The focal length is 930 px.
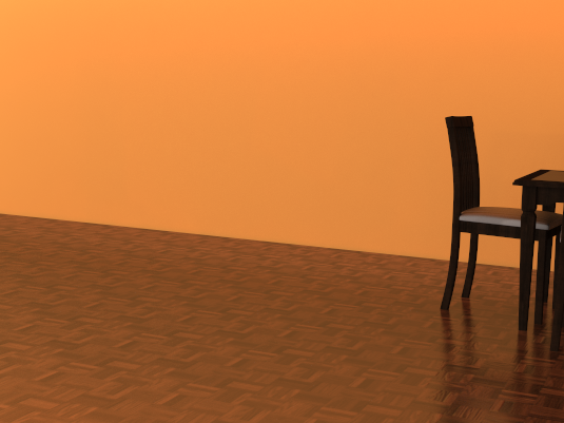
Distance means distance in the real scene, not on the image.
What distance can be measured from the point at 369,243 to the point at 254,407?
2.77 m

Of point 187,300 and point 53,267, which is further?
point 53,267

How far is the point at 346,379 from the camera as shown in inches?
114

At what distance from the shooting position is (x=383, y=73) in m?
5.16

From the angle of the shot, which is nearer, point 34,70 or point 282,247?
point 282,247

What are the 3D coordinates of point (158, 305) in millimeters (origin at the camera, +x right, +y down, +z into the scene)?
(-497, 376, 3787)

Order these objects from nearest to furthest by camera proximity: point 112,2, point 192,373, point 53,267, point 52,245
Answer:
point 192,373, point 53,267, point 52,245, point 112,2

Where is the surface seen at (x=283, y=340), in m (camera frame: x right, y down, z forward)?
(0.00, 0.45, 3.33)

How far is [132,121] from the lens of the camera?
5.82 m

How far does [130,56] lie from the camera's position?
5.78 meters

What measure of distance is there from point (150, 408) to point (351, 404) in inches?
22.1

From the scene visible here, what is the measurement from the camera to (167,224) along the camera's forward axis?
580cm

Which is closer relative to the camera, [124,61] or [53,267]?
[53,267]

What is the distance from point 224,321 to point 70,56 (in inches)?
118

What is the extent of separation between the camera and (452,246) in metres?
3.88

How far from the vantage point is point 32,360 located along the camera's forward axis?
297 cm

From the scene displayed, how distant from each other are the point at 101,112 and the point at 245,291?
2.27 metres

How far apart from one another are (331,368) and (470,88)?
244 cm

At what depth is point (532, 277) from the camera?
4705 millimetres

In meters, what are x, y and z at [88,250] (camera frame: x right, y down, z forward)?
(-1.04, 0.21, 4.99)

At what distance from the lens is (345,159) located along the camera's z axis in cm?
530

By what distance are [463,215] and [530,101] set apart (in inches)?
51.0

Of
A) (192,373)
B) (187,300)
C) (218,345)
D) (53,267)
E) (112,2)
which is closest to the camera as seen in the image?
(192,373)
